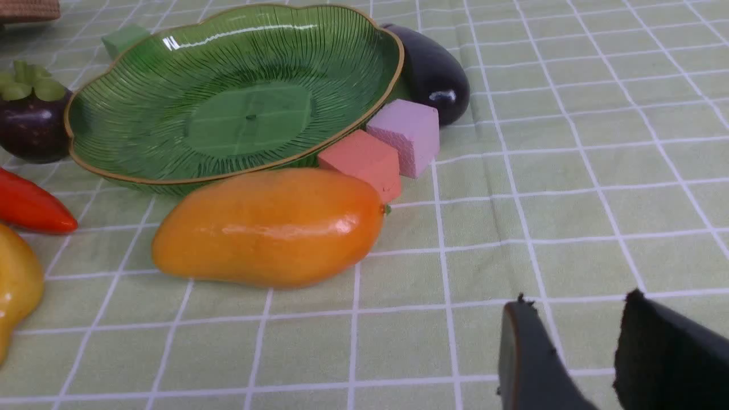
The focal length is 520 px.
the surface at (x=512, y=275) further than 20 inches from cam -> nope
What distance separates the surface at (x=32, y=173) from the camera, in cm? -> 39.9 centimetres
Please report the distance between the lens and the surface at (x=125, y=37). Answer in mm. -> 482 millimetres
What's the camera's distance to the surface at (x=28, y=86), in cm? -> 37.4 centimetres
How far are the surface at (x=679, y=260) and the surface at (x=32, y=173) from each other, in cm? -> 44.4 centimetres
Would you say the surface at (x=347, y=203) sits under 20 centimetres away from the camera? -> nope
